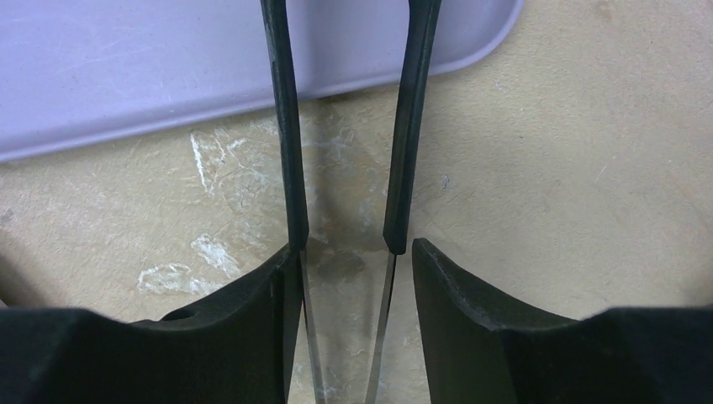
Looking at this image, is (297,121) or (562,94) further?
(562,94)

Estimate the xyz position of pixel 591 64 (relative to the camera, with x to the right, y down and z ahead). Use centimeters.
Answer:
(9.8, -6.1, 15.5)

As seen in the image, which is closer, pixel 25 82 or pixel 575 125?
pixel 25 82

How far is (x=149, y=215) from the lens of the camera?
0.471 feet

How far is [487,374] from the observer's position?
0.203 ft

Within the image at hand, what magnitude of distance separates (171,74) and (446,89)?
0.345ft

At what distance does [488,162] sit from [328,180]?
69 mm

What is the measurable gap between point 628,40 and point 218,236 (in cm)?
19.2

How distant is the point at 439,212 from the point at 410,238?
0.055 ft

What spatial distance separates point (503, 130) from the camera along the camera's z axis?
6.10 inches

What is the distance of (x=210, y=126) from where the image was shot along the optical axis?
14.0 cm

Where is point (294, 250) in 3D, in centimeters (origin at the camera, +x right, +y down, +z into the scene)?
(-2.4, 1.5, 12.9)

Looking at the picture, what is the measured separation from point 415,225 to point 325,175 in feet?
0.145

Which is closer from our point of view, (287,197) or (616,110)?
(287,197)

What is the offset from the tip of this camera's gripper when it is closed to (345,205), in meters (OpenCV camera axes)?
(-0.006, -0.016, 0.003)

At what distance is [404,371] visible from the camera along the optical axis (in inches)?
6.74

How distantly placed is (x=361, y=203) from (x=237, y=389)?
95 millimetres

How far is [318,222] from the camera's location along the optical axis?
0.501 ft

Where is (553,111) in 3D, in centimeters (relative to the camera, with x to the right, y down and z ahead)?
(8.2, -4.2, 15.6)

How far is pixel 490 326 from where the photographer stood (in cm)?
6.2

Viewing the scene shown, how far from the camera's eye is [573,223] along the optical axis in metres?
0.167

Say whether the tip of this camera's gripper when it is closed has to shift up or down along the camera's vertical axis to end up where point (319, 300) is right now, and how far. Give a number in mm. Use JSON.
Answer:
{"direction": "down", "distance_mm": 25}

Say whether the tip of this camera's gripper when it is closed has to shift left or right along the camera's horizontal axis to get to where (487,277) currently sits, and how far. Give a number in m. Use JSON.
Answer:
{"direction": "right", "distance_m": 0.058}

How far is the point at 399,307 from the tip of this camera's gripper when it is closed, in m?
0.038

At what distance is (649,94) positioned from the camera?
6.31 inches
